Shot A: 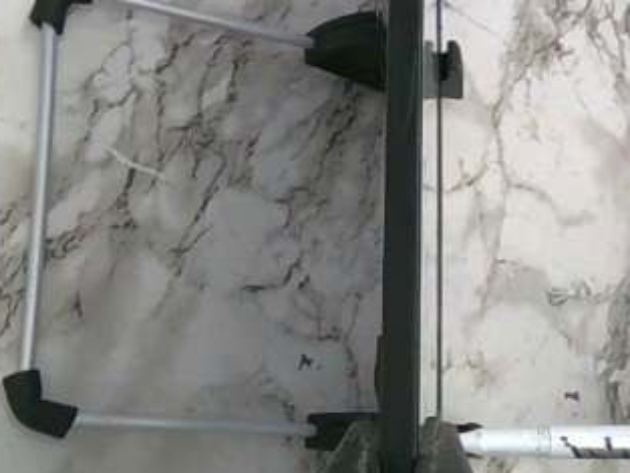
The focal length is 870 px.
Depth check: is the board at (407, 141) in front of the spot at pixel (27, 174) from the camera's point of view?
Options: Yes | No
Yes
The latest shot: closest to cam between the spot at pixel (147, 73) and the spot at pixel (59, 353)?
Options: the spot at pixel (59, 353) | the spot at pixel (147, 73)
the spot at pixel (59, 353)
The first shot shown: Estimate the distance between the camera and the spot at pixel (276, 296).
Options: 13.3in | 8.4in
13.3in
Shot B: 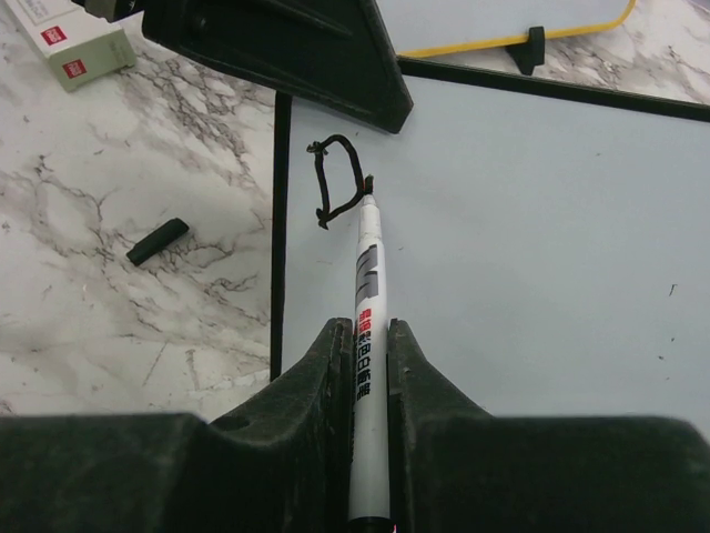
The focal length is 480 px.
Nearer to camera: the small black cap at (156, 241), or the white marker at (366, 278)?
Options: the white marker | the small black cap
the white marker
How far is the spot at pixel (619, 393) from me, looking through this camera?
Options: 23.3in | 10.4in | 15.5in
10.4in
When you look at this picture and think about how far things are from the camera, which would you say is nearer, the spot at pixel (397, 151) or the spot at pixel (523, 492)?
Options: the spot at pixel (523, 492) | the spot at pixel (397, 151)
the spot at pixel (523, 492)
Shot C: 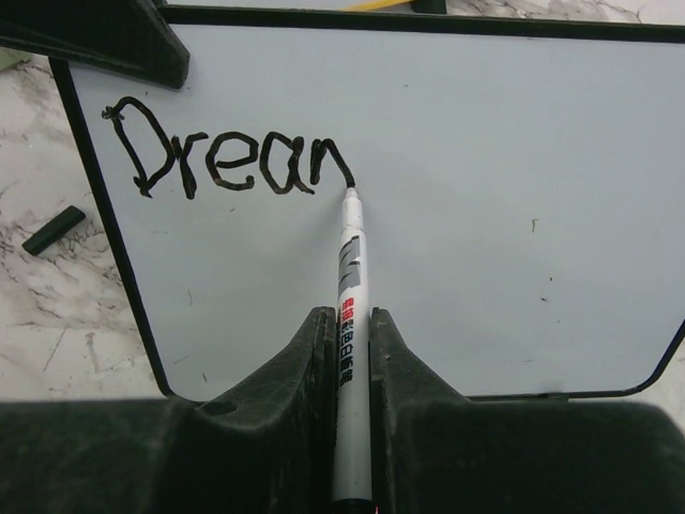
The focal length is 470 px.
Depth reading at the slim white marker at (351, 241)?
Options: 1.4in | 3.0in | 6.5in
6.5in
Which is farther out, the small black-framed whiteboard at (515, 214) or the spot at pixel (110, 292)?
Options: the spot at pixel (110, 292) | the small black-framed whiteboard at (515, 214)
the spot at pixel (110, 292)
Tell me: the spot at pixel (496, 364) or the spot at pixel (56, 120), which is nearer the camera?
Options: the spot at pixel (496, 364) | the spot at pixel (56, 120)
the spot at pixel (496, 364)
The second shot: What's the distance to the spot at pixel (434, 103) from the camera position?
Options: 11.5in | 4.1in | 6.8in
6.8in
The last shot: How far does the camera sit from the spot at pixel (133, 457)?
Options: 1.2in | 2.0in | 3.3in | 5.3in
1.2in
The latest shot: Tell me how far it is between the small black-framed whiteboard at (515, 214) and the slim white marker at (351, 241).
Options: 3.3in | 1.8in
3.3in
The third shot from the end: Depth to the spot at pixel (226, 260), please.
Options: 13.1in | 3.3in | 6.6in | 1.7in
13.1in
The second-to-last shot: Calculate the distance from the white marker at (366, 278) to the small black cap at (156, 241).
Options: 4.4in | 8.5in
8.5in
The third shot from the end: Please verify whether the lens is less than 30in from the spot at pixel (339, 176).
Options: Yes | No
Yes
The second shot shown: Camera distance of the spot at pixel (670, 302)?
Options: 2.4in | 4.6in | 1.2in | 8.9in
8.9in
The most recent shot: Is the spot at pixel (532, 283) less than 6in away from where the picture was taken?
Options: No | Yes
No
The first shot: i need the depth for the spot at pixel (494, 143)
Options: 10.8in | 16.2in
16.2in
